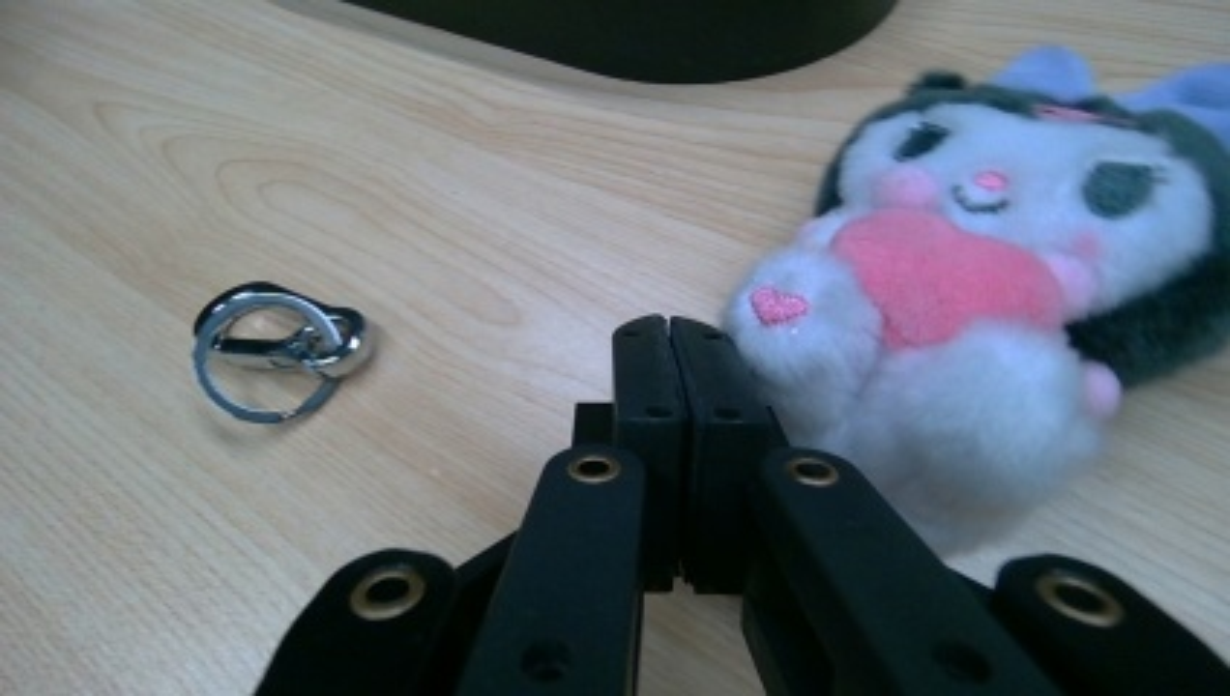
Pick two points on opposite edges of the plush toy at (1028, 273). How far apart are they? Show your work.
Physical size ≈ 7.1 cm
Edges: (880, 110), (1130, 385)
Size in pixels = √((1130 - 880)² + (385 - 110)²) = 372 px
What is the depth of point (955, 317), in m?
0.101
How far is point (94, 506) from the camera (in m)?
0.135
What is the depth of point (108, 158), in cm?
20.9
